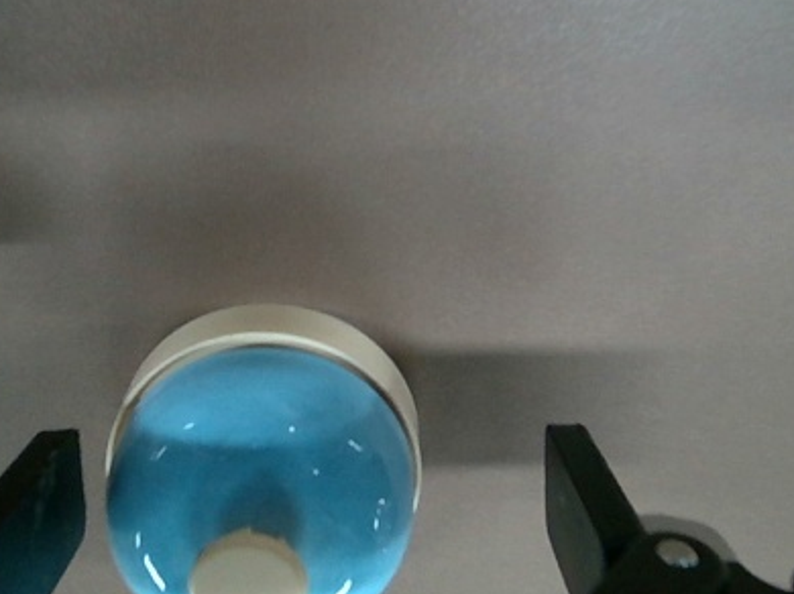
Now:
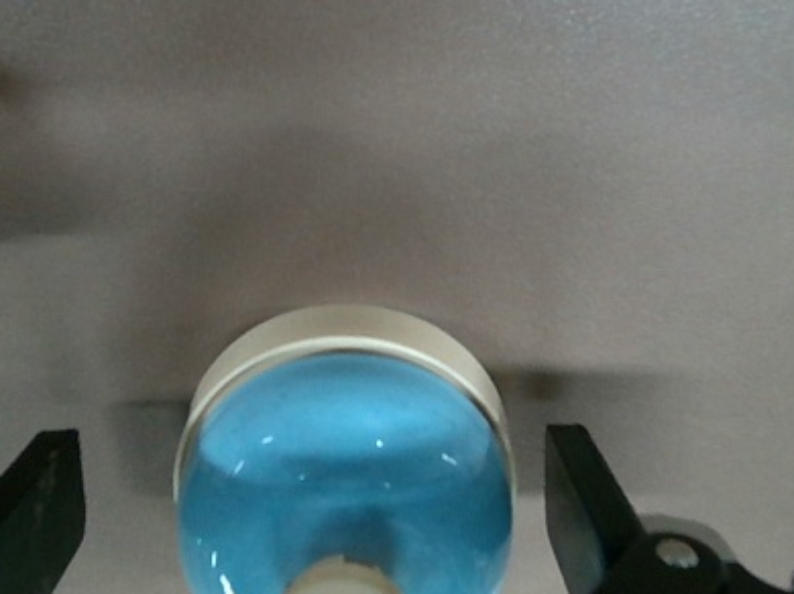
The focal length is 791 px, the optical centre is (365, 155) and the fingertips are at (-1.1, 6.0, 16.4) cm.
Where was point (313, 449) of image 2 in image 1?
[229, 434]
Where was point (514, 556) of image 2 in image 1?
[416, 530]
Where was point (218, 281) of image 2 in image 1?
[150, 284]
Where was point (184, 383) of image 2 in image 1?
[118, 377]
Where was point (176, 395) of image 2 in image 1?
[111, 389]
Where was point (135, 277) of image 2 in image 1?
[71, 280]
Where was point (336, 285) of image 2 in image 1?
[261, 286]
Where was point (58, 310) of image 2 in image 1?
[0, 312]
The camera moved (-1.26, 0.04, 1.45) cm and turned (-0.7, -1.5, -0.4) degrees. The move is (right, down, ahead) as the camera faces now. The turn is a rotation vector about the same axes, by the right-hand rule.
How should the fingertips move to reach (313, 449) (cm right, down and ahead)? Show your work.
Match in image 1: (229, 434)
Lens distortion: small
Without the rotation = (229, 434) rotated by (0.7, 1.5, 0.4) degrees = (249, 421)
Parallax in x = 249 - 313 = -64 px
Pixels from centre = 249 - 365 = -116 px
Depth = (focal length × move right - pixels from centre × move ahead) / parallax = (791 × (-1.26) - (-116) × 1.45) / (-64) = (-996.66 - (-168.2)) / (-64) = -828.46 / (-64) = 12.9 cm
Right of the camera = (x - centre x) × depth / focal length = (313 - 365) × 12.9 / 791 = -0.8 cm
Down from the camera = (y - centre y) × depth / focal length = (449 - 155) × 12.9 / 791 = 4.8 cm
From the fingertips = (right, down, depth) - fingertips = (-0.8, 4.8, 12.9) - (-1.1, 6.0, 16.4) = (0.3, -1.2, -3.5) cm
Between the fingers? maybe
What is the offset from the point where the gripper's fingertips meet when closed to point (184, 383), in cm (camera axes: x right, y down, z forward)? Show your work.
Match in image 1: (118, 377)
Lens distortion: small
Without the rotation = (118, 377) rotated by (0.7, 1.5, 0.4) degrees = (140, 363)
Parallax in x = 140 - 184 = -44 px
Pixels from centre = 140 - 365 = -225 px
Depth = (focal length × move right - pixels from centre × move ahead) / parallax = (791 × (-1.26) - (-225) × 1.45) / (-44) = (-996.66 - (-326.25)) / (-44) = -670.41 / (-44) = 15.2 cm
Right of the camera = (x - centre x) × depth / focal length = (184 - 365) × 15.2 / 791 = -3.5 cm
Down from the camera = (y - centre y) × depth / focal length = (383 - 155) × 15.2 / 791 = 4.4 cm
From the fingertips = (right, down, depth) - fingertips = (-3.5, 4.4, 15.2) - (-1.1, 6.0, 16.4) = (-2.4, -1.6, -1.2) cm
Between the fingers? maybe
